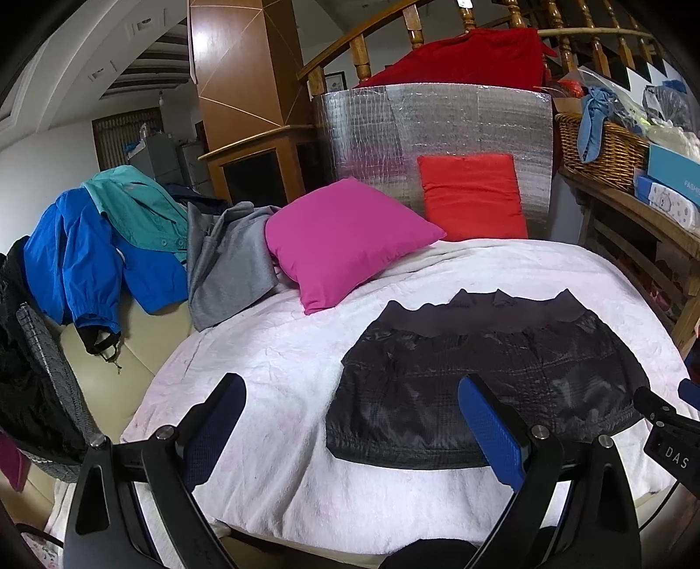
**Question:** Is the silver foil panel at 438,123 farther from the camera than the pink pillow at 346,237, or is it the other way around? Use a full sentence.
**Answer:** When the silver foil panel at 438,123 and the pink pillow at 346,237 are compared by camera distance, the farther is the silver foil panel.

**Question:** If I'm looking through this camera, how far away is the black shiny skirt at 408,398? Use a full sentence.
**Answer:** The camera is separated from the black shiny skirt at 408,398 by 321 mm.

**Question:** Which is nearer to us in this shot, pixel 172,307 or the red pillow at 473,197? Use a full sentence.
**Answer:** Of the two, pixel 172,307 and the red pillow at 473,197, the one nearest the camera is pixel 172,307.

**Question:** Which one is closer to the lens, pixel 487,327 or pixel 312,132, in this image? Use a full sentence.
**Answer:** From the camera's viewpoint, the closer of pixel 487,327 and pixel 312,132 is pixel 487,327.

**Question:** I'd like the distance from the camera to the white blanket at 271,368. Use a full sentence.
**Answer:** The range from the camera to the white blanket at 271,368 is 487 mm.

